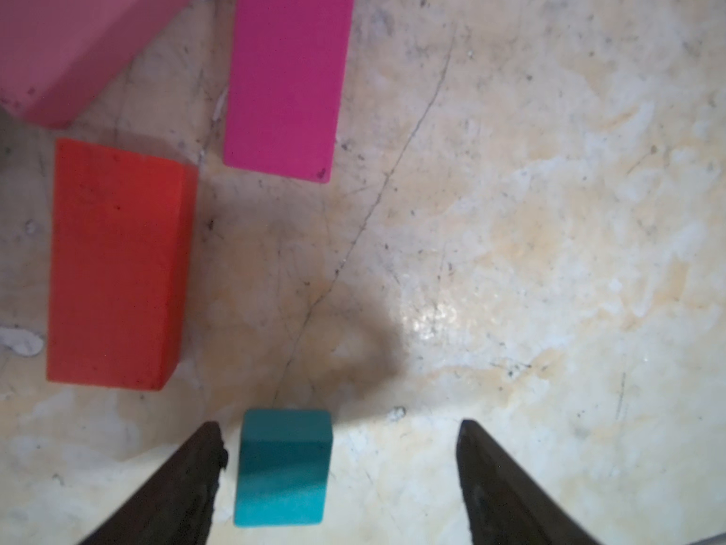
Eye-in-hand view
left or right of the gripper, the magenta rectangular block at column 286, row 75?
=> left
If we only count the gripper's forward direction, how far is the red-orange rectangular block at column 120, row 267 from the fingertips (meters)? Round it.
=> 0.01 meters
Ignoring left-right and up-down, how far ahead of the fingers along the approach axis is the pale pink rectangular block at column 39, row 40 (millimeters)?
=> 21 millimeters
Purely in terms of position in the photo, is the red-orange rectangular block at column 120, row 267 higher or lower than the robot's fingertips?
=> higher
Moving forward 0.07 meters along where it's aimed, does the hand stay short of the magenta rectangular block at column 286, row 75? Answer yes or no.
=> no
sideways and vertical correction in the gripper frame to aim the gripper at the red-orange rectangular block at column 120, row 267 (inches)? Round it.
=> left: 2 inches / up: 2 inches
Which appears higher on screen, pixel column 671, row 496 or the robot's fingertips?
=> the robot's fingertips
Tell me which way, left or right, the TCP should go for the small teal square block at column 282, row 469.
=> left
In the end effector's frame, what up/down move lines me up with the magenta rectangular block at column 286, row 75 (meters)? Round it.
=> up: 0.09 meters
